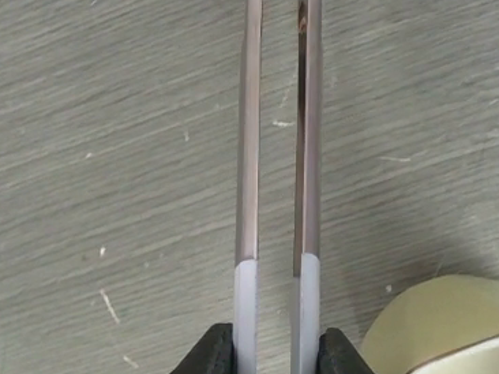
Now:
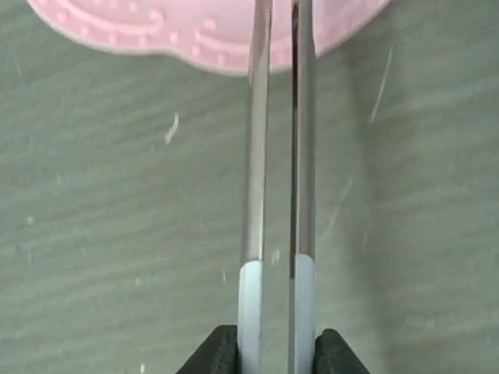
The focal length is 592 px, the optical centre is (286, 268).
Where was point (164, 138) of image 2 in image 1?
out of view
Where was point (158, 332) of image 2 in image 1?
[117, 208]
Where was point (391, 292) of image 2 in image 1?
[365, 132]
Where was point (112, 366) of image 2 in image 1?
[67, 254]
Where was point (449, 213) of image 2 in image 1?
[417, 43]
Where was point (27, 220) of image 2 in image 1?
out of view
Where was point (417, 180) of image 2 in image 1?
[383, 11]
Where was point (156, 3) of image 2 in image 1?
out of view
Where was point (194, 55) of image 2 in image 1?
out of view
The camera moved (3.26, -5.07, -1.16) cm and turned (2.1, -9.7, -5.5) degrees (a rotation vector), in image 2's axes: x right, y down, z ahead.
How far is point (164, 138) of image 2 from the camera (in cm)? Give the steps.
In image 1: out of view, so can't triangulate
Depth ≈ 26.0 cm
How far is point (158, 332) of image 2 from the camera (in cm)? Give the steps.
In image 1: (117, 208)
Lens distortion: small
With the camera's turn undone = (117, 208) rotated by (-2.1, 9.7, 5.5) degrees = (227, 221)
Disparity in y = 221 − 332 = -111 px
Pixels from centre = 221 − 268 = -47 px
Depth = (focal length × move down − pixels from centre × move ahead) ÷ disparity = (592 × (-5.07) − (-47) × (-1.16)) ÷ (-111) = (-3001.44 − 54.52) ÷ (-111) = -3055.96 ÷ (-111) = 27.5 cm
